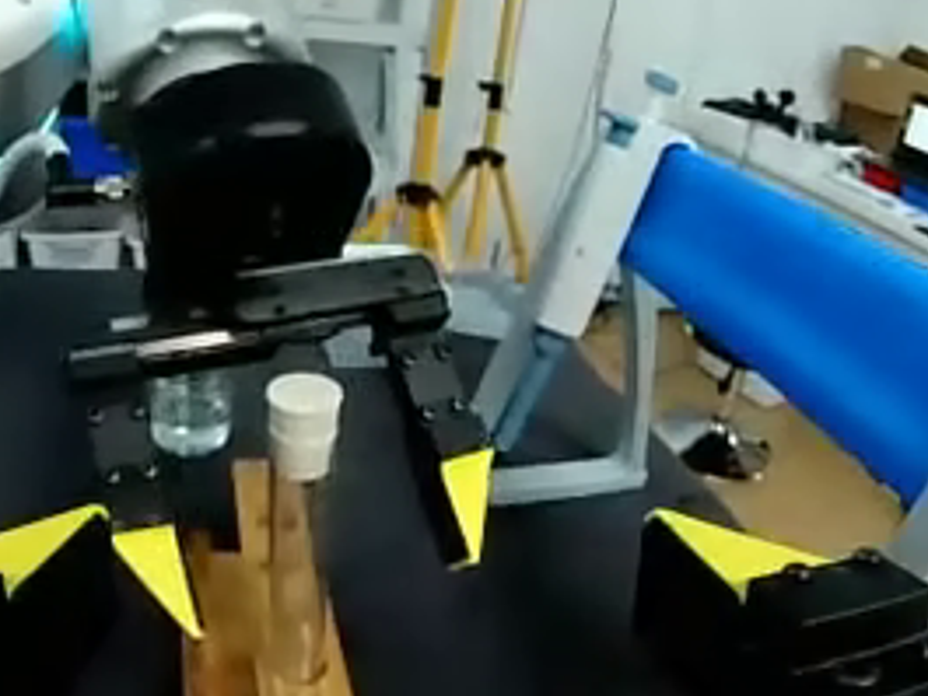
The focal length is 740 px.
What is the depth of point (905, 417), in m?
0.200
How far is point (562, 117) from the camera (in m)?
2.650
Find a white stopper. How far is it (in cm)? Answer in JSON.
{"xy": [302, 403], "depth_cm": 20.6}
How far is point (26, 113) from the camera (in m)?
0.330
